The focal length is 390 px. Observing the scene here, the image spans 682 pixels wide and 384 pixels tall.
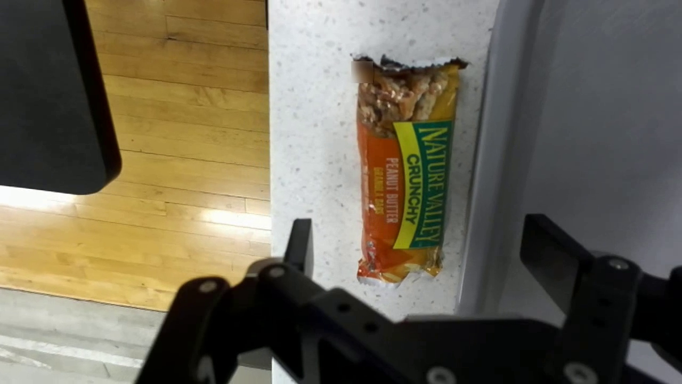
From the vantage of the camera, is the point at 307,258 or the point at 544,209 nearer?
the point at 307,258

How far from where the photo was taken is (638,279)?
0.347 feet

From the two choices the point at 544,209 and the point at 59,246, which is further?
the point at 59,246

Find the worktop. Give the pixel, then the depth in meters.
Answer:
[314,134], 0.198 meters

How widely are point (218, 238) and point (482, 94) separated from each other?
131.3 centimetres

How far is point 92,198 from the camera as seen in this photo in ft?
4.36

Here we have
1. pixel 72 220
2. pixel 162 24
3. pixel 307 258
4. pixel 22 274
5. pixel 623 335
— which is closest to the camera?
pixel 623 335

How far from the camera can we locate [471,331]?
0.09 m

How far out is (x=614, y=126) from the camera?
0.583ft

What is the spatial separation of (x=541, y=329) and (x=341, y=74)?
0.440ft

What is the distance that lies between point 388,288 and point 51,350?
2.14 meters

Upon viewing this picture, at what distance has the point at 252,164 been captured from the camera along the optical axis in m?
1.20

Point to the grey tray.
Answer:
(597, 122)

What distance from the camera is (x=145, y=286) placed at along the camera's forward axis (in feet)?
4.95

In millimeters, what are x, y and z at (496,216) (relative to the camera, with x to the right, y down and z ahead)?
(77, 15, 196)

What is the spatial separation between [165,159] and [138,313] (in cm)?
74.7

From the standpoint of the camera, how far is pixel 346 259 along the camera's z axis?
235mm

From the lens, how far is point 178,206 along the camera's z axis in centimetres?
131.2

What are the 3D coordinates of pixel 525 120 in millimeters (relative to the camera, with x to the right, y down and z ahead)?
(84, -31, 180)

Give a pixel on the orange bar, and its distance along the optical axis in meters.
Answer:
(407, 170), 0.173 meters
